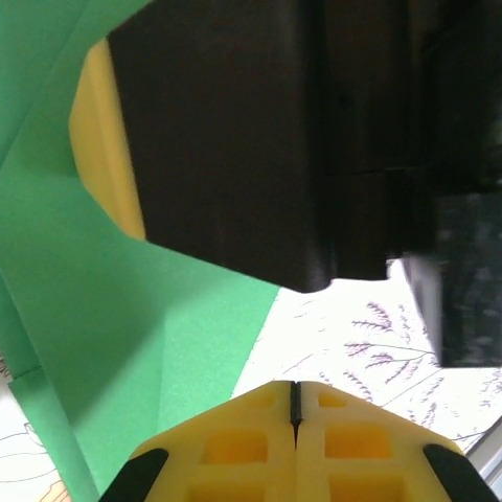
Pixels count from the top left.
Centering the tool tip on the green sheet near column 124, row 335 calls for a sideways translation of 0.05 m left.
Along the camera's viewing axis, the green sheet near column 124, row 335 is 0.12 m out.
